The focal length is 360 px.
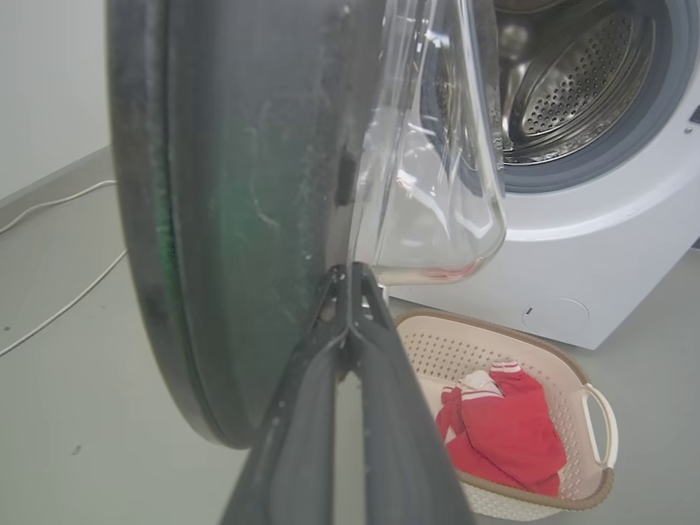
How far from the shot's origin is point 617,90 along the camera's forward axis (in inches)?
18.98

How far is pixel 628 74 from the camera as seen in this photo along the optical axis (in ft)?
1.522

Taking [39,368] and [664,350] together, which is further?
[664,350]

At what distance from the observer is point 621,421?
62.6 centimetres

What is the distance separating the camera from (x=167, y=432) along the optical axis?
0.543m

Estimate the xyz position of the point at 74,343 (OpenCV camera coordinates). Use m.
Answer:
(-0.490, 0.145, 0.634)

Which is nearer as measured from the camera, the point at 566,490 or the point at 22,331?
the point at 566,490

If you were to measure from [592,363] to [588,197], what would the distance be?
0.381m

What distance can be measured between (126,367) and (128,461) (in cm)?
16.3

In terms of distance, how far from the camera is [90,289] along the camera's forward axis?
0.728 m

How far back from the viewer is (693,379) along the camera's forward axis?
71.1 centimetres

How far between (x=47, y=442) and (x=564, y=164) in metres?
0.872

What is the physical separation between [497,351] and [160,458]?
53.3cm

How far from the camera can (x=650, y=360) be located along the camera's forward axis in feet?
2.423

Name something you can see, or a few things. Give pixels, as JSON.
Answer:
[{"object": "door", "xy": [234, 181]}]

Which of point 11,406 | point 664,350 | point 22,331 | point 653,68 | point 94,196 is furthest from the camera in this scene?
point 94,196

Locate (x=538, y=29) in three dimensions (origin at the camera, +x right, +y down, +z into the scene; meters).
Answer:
(0.397, -0.492, 0.719)

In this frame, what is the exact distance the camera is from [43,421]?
0.531m
